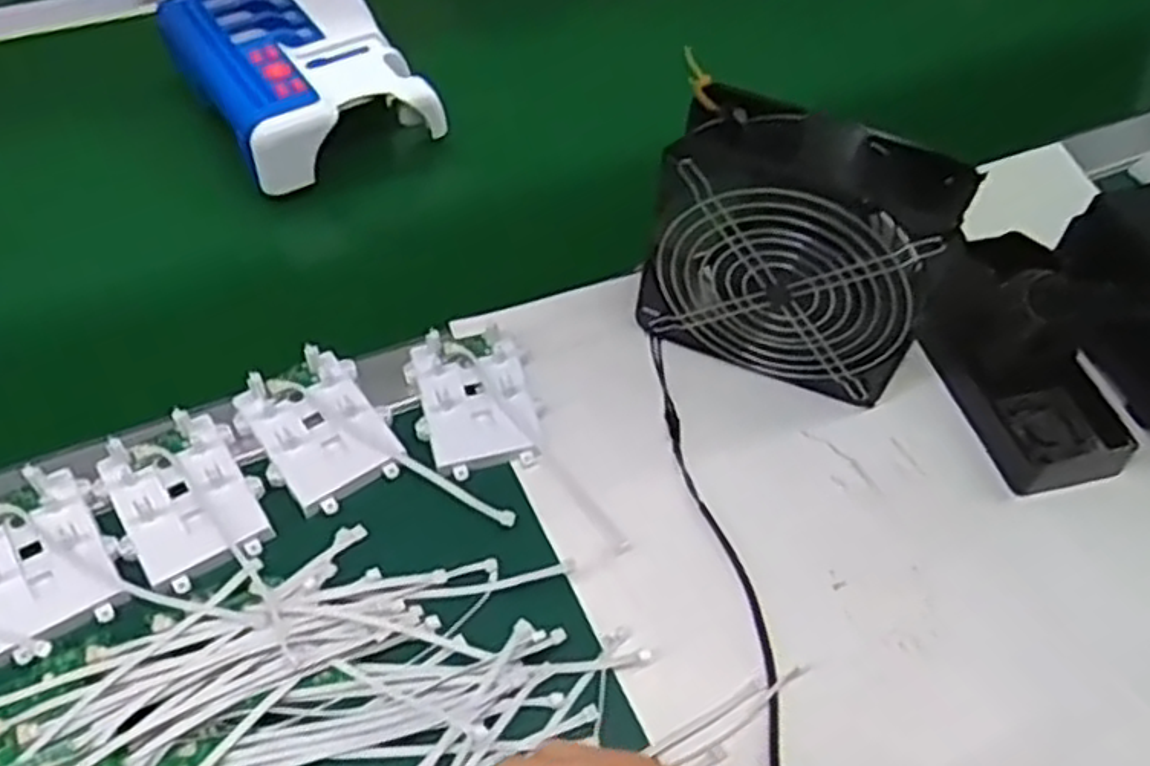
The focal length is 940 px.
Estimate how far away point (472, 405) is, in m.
0.52
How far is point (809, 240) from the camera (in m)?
0.49
